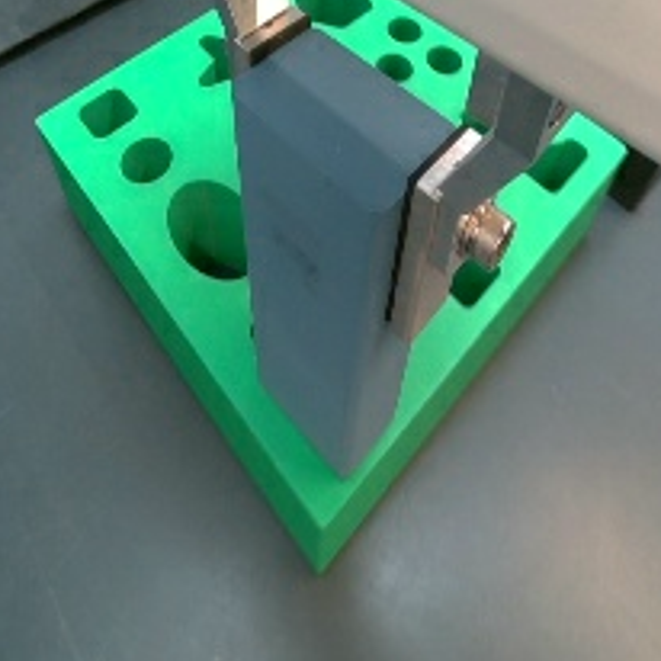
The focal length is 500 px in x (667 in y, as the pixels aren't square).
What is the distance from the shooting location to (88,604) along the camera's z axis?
20.7 cm

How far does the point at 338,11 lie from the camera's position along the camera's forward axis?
1.198ft

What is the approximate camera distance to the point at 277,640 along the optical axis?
0.675 ft

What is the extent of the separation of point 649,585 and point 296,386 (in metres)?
0.175

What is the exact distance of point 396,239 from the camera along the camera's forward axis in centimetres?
11.6

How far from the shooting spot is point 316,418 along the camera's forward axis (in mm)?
172

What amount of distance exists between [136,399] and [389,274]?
0.173 metres

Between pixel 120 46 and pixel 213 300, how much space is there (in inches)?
9.76

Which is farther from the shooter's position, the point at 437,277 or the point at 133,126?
the point at 133,126

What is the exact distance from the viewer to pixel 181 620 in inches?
8.14

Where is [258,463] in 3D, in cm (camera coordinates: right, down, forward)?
(-3.0, 4.2, 20.8)

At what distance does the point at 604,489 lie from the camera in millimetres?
242

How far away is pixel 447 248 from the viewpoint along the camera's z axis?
110mm

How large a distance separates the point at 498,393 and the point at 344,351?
5.94 inches

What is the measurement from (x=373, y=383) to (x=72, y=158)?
0.635ft

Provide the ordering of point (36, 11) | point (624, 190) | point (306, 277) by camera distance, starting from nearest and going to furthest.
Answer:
point (306, 277) < point (624, 190) < point (36, 11)

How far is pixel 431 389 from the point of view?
0.205 m

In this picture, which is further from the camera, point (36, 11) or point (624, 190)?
point (36, 11)

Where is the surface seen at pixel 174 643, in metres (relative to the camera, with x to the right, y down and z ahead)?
(-0.064, 0.097, 0.203)

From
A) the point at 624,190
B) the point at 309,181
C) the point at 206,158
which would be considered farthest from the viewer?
the point at 624,190

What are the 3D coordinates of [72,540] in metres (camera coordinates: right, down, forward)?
(-0.116, 0.071, 0.218)

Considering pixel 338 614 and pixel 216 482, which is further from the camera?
pixel 216 482

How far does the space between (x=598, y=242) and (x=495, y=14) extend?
278mm
